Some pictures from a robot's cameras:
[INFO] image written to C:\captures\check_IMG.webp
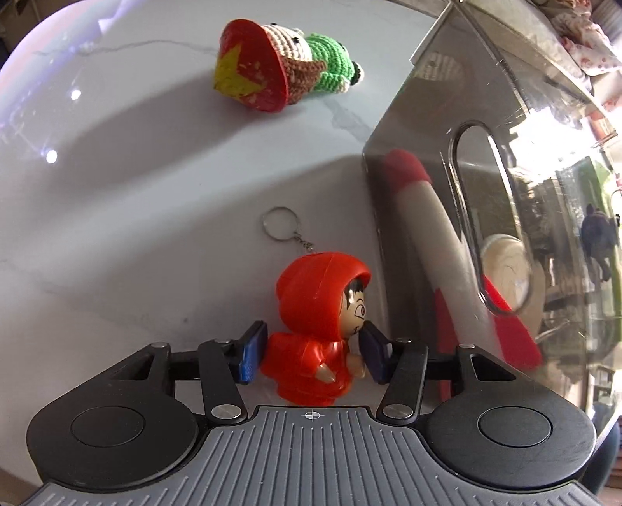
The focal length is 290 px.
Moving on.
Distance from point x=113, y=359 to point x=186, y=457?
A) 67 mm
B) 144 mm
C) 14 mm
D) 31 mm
B
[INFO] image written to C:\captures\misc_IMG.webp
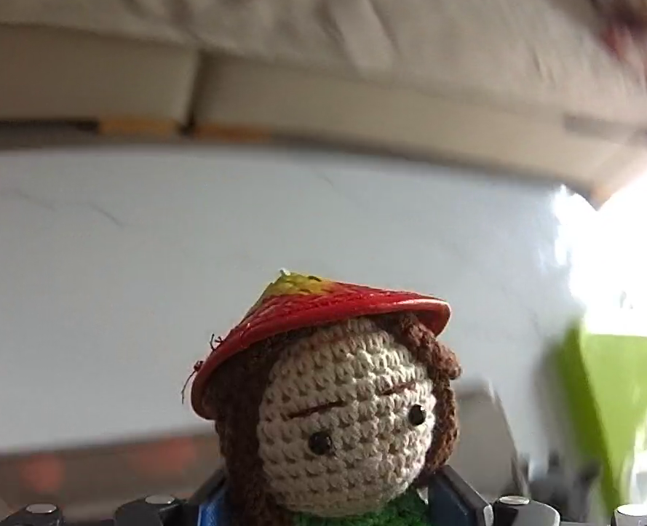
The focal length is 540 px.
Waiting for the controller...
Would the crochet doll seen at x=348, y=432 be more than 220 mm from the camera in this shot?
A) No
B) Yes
A
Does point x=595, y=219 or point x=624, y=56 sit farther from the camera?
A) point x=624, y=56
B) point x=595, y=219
A
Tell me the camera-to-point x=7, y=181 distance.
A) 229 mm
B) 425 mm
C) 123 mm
B
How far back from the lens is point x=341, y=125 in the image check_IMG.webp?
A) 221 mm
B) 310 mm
A
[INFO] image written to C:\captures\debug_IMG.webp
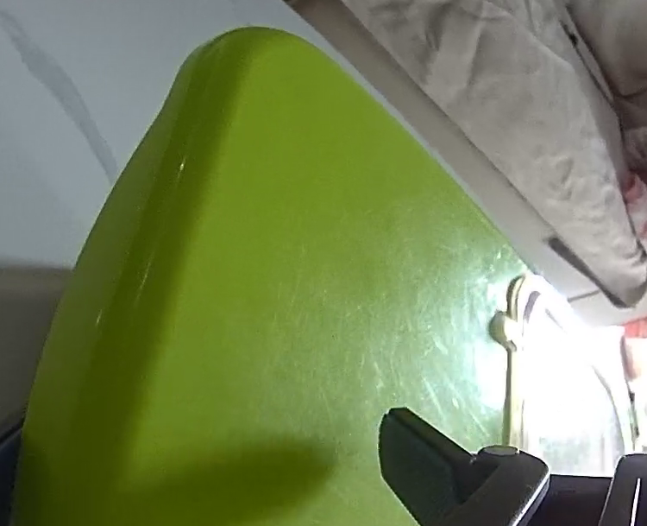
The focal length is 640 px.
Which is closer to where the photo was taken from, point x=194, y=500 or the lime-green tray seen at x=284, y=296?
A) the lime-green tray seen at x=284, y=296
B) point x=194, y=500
B
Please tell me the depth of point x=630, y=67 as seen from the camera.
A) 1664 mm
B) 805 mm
A
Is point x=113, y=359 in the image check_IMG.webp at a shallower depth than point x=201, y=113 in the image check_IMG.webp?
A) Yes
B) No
A
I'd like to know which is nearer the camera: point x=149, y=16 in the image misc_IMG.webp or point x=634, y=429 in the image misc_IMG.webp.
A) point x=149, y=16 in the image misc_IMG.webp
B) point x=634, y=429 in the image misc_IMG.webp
B
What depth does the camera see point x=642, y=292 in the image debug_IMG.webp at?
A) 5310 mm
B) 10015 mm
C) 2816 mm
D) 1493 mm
D
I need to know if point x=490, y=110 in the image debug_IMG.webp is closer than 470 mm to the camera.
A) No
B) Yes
A
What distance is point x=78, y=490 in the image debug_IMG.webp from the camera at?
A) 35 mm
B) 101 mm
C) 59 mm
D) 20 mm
B
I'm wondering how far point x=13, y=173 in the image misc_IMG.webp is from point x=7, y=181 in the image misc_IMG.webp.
12 mm
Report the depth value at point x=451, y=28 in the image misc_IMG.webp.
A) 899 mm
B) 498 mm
A
